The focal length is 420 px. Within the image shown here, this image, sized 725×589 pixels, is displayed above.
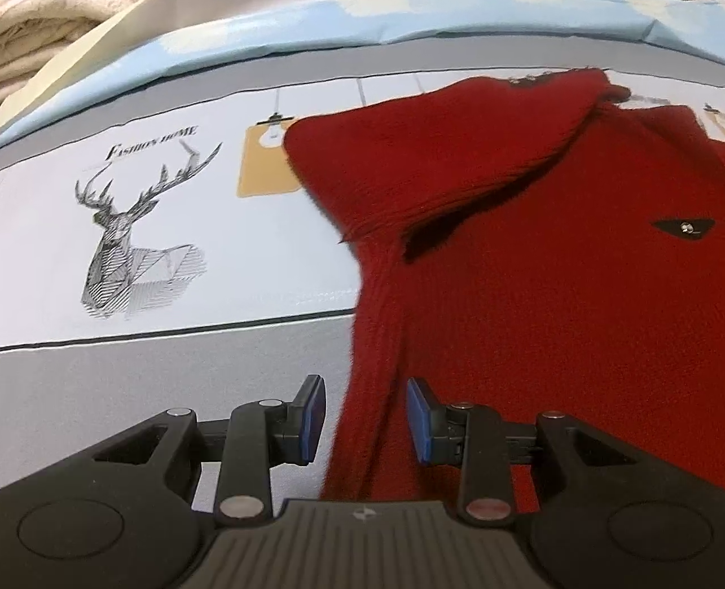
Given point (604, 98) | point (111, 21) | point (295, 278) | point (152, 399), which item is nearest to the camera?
point (152, 399)

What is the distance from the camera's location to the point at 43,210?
378mm

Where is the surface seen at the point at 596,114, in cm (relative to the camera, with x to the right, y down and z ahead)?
(24.5, -18.8, 36.3)

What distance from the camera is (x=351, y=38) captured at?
50.4cm

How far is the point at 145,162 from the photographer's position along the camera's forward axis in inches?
15.63

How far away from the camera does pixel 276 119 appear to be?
0.41 meters

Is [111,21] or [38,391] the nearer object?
[38,391]

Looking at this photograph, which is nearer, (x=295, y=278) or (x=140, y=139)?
(x=295, y=278)

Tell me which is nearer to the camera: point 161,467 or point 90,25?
point 161,467

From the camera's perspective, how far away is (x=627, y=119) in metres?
0.36

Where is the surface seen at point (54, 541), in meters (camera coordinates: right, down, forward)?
(-0.047, 0.038, 0.042)

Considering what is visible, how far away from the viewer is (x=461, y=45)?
0.49 m

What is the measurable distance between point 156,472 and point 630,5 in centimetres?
93.3

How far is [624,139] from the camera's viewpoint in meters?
0.35

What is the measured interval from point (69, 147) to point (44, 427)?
394 millimetres

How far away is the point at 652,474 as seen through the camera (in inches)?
2.39

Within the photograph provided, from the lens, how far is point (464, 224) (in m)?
0.28

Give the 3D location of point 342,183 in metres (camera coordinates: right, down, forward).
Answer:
(-0.016, -0.087, 0.321)

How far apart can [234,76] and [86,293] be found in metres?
0.34

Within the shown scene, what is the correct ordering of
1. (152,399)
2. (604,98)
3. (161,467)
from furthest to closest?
(604,98) → (152,399) → (161,467)

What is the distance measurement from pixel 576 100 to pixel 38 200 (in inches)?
24.45

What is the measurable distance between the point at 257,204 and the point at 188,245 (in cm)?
6.8

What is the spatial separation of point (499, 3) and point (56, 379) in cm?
76.6
